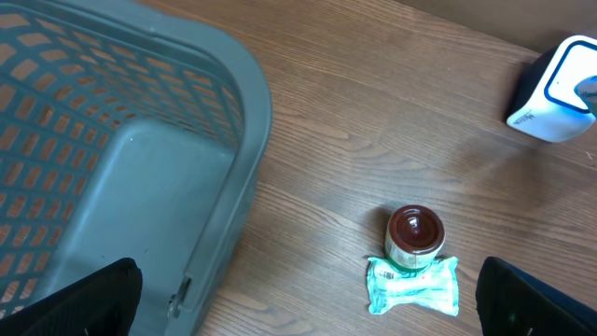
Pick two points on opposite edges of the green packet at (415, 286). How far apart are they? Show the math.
Physical size ~ 11.9 cm
Opposite edges: (367, 286), (457, 286)
Size in pixels = 457 - 367 = 90 px
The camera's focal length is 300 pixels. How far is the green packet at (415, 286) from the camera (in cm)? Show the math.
Depth = focal length * physical size / size in pixels = 300 * 11.9 / 90 = 39.7 cm
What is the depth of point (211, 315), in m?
0.434
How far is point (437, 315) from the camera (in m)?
0.430
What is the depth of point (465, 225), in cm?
45.1
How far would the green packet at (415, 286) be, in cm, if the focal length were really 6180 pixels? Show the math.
Depth = focal length * physical size / size in pixels = 6180 * 11.9 / 90 = 817.1 cm
